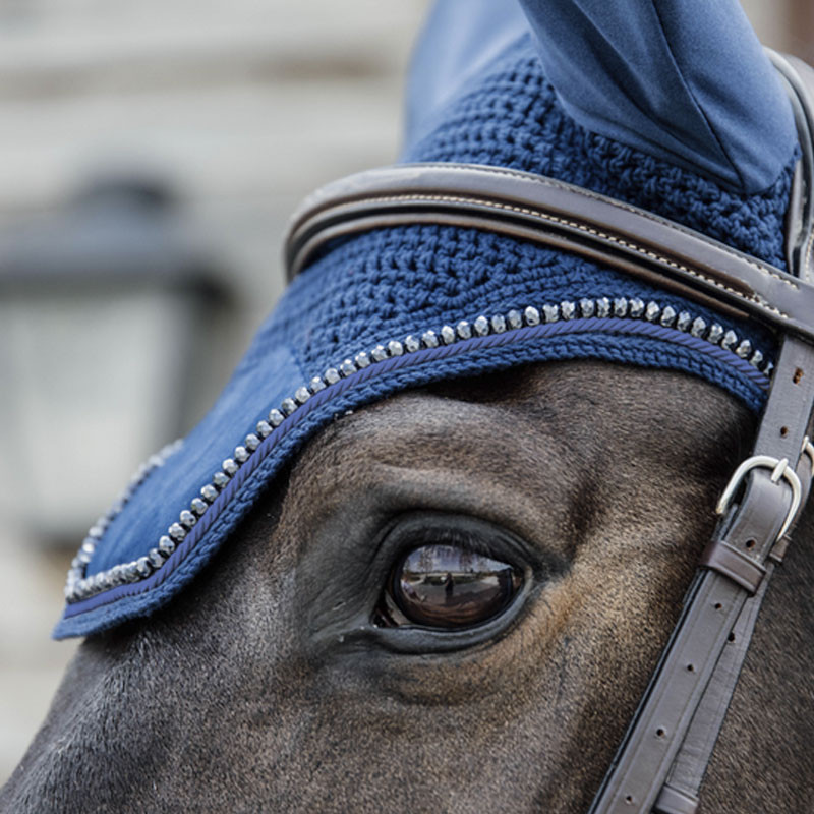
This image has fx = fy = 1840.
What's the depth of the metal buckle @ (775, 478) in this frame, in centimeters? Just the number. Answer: 55.1
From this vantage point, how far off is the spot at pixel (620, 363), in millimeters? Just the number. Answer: 571
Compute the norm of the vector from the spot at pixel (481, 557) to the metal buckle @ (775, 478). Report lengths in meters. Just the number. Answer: 0.091
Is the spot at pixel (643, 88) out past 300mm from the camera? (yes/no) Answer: yes
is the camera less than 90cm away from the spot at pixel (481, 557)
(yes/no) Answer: yes
